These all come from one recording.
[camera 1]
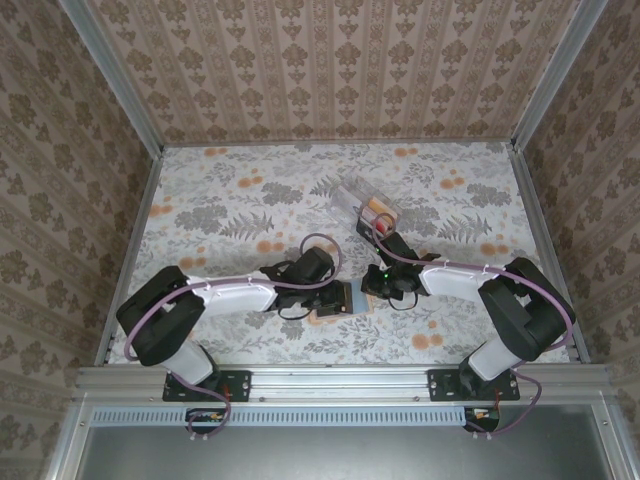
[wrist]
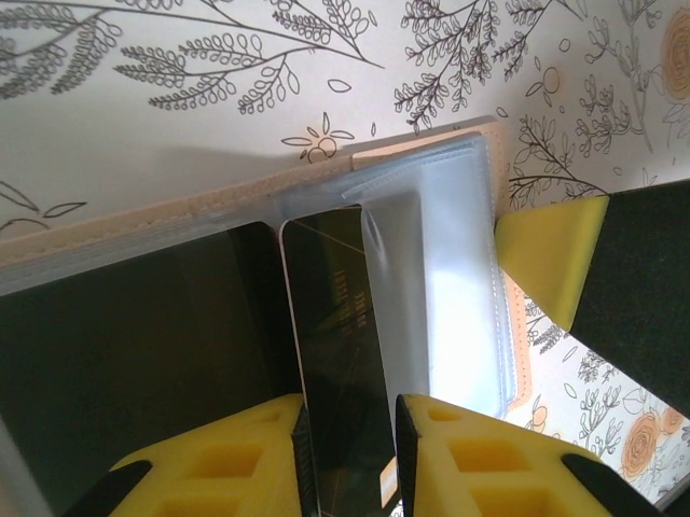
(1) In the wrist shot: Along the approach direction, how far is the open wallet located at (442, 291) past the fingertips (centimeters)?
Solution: 4 centimetres
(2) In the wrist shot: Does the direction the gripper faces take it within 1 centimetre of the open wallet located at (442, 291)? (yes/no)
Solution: No
